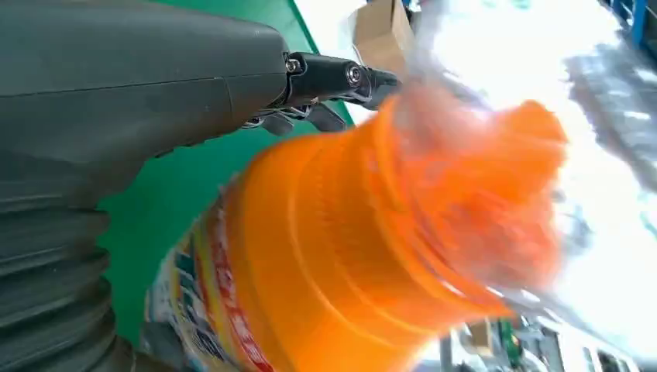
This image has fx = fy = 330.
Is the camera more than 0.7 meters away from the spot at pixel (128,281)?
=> no
